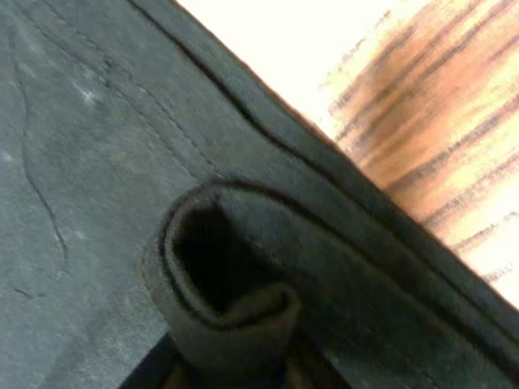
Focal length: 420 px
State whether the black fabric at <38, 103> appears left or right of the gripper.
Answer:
Left
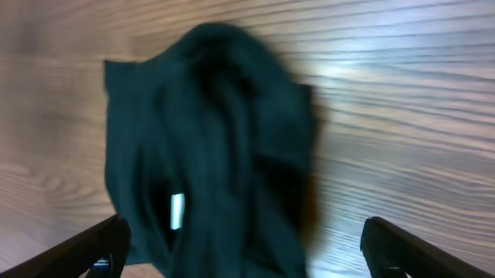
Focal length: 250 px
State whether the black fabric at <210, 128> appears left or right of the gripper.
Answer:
Left
